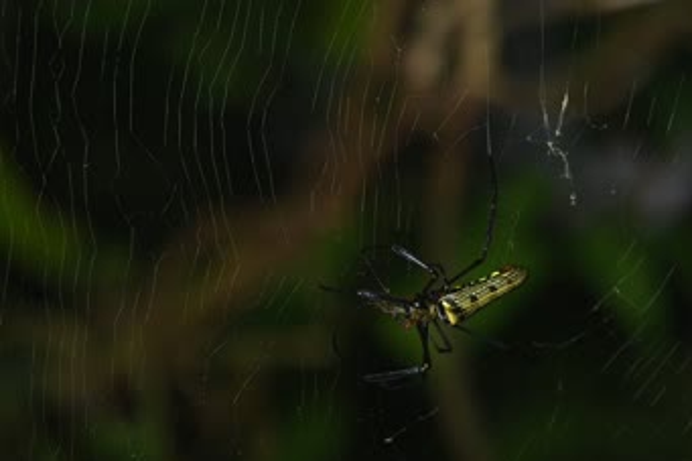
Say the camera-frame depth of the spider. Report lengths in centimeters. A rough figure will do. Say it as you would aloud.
seventy-two centimetres

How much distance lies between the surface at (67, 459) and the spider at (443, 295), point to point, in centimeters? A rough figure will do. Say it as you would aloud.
fifteen centimetres

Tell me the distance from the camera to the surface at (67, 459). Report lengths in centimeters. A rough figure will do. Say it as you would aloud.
seventy centimetres

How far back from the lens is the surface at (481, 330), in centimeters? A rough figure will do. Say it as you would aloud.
seventy-five centimetres

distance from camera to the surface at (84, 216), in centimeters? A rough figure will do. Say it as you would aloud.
sixty-nine centimetres

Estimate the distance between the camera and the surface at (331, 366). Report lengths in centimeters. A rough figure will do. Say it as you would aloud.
seventy-two centimetres

